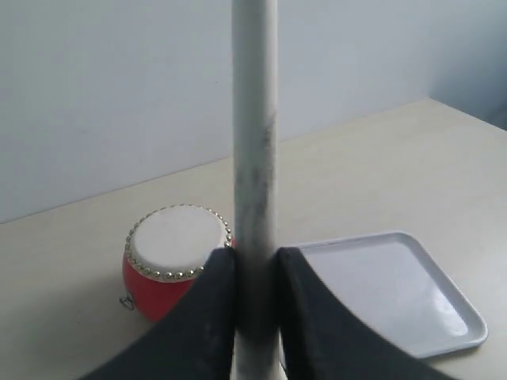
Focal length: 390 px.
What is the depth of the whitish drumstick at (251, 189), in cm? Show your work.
Actual size ≈ 1.1 cm
Edges: (234, 190), (274, 189)
Size in pixels = √((274 - 234)² + (190 - 189)²) = 40 px
Distance from the camera = focal length × actual size / size in pixels = 390 × 1.1 / 40 = 10.7 cm
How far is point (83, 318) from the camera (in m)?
0.48
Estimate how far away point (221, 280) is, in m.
0.09
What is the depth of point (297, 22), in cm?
70.7
